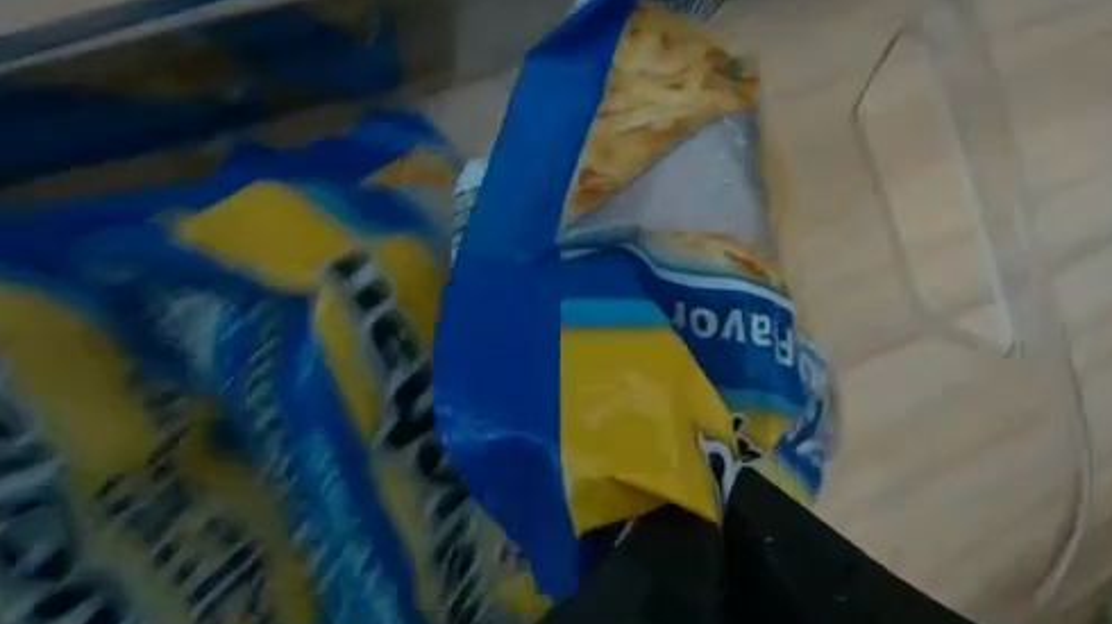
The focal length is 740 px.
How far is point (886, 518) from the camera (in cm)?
26.0
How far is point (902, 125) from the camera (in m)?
0.247
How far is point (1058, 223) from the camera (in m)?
0.283
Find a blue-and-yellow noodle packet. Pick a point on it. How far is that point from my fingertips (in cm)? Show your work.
Where the fingertips would meet: pixel (724, 503), depth ≈ 11.0 cm
Blue-and-yellow noodle packet: pixel (634, 370), depth ≈ 9.6 cm
Forward = object depth - fingertip depth = 9.6 - 11.0 = -1.4 cm
Right of the fingertips ≈ -1.3 cm
Down from the fingertips ≈ -2.0 cm
Total distance = sqrt(forward^2 + right^2 + down^2) = sqrt((-1.4)^2 + (-1.3)^2 + (-2.0)^2) = 2.8 cm
